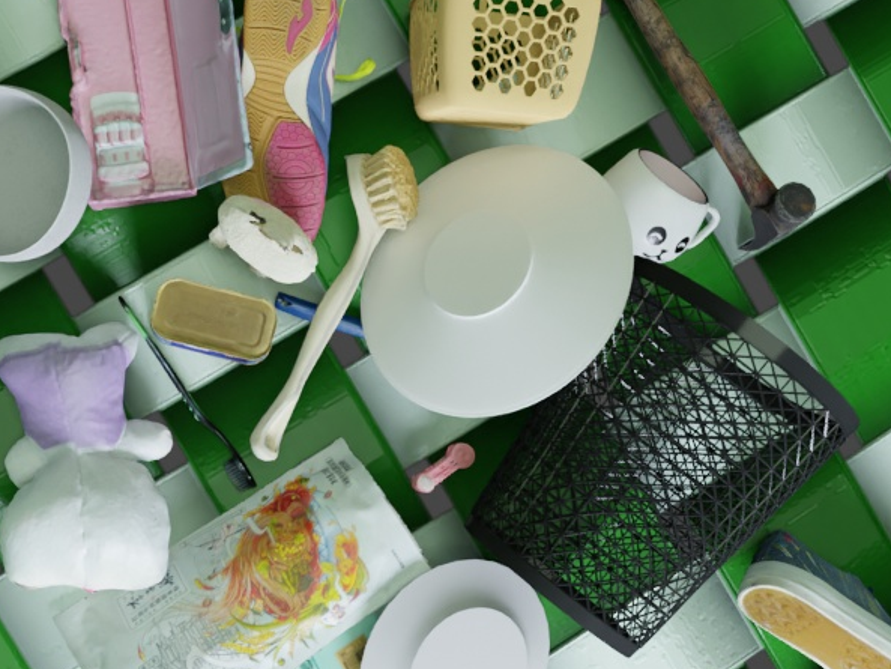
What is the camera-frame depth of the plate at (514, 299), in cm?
106.3
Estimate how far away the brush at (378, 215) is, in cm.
108.9
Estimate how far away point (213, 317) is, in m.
1.06
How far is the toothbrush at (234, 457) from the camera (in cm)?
110.2
